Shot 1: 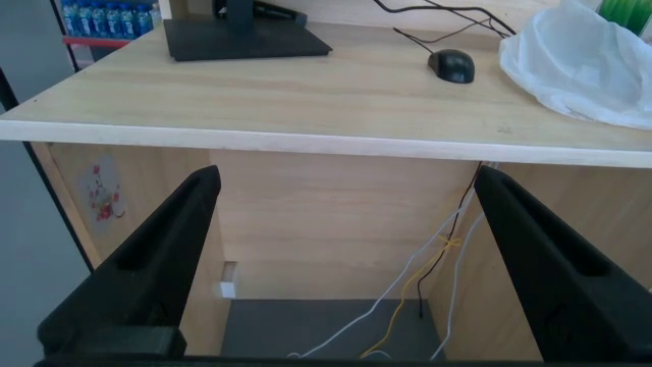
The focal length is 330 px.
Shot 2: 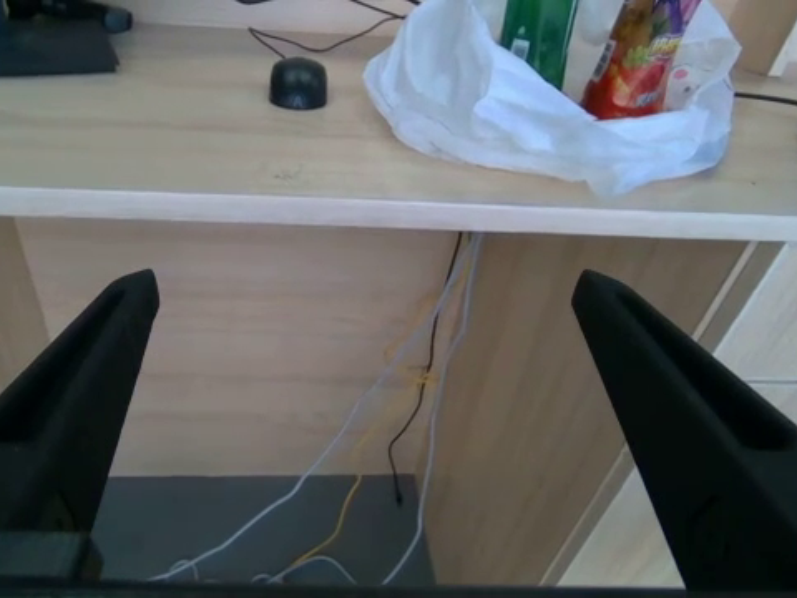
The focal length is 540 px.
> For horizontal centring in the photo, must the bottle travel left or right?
left
